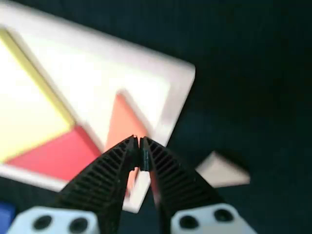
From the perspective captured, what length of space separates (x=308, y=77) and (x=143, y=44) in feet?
0.330

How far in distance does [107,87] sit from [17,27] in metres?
0.058

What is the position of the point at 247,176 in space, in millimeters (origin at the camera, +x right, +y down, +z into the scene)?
(68, 46, 161)

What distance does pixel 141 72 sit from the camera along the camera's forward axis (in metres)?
0.134

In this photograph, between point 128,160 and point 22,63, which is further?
point 22,63

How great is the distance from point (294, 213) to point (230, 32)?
0.169 metres

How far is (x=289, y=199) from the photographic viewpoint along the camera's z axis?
183 mm

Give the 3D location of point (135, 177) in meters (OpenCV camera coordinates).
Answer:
(-0.014, 0.049, 0.172)

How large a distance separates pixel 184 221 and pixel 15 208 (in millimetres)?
190

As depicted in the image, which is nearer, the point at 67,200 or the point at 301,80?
the point at 67,200

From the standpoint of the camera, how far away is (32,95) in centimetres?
14.2

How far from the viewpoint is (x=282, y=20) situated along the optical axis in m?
0.118

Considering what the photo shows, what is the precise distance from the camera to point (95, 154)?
16.2 cm

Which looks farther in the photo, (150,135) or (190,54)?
(150,135)

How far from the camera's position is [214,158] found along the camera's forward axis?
0.155 m

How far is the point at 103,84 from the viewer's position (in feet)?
0.455

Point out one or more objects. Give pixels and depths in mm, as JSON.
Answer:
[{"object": "pale triangle", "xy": [221, 170], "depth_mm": 158}]

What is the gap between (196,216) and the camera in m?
0.075
